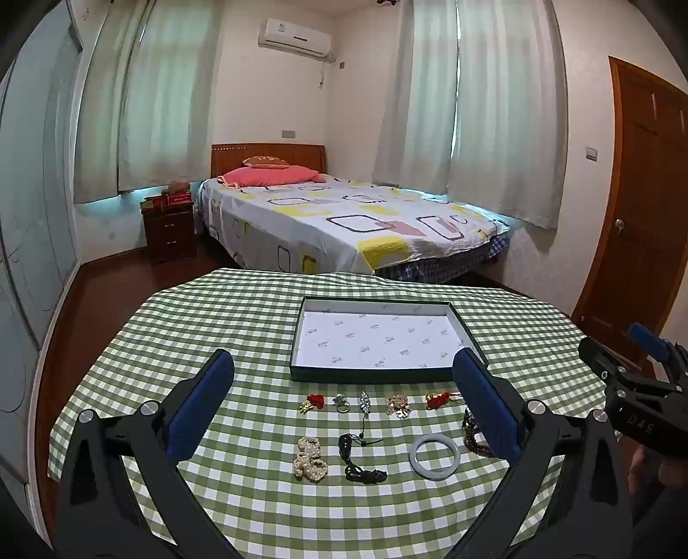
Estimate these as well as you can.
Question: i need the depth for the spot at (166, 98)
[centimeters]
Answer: 152.0 centimeters.

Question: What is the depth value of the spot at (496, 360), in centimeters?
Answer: 44.6 centimeters.

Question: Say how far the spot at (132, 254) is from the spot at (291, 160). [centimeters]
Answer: 194.0 centimeters.

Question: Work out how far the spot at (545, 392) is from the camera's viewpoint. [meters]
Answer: 0.353 meters.

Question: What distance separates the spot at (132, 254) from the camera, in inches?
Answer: 74.0 inches.

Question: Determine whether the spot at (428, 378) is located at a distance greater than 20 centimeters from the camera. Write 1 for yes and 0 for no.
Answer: 1

